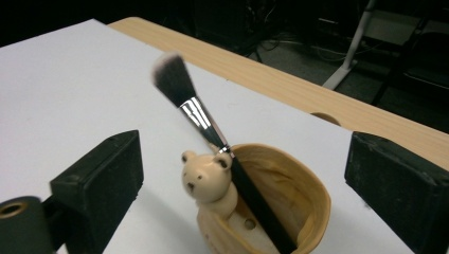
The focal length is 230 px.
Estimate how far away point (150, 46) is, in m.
0.435
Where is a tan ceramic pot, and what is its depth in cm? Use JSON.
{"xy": [292, 188], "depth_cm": 16.7}
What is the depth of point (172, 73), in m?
0.139
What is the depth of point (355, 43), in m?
1.352
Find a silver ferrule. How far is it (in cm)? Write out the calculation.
Position in the image: (192, 108)
Endpoints: (201, 133), (215, 123)
Apparent size = sqrt((215 - 201)**2 + (133 - 123)**2) = 17 px
Real size ~ 1.0 cm
Depth = focal length * real size / apparent size = 230 * 1.0 / 17 = 13.5 cm
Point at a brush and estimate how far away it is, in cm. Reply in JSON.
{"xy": [172, 82], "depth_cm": 14.0}
